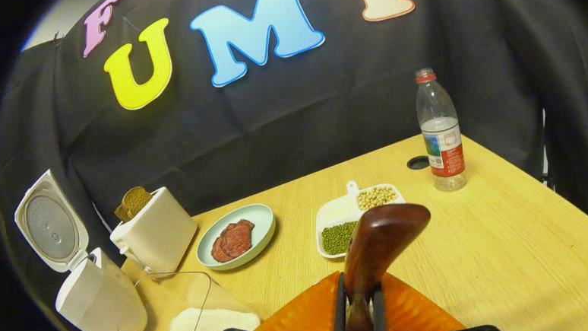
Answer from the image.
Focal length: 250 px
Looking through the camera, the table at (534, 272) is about 14.1 cm away.
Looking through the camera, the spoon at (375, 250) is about 8.8 cm away.
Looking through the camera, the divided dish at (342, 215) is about 40.8 cm away.
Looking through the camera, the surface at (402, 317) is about 8.0 cm away.
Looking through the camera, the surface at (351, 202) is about 43.2 cm away.
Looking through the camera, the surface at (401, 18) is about 54.3 cm away.
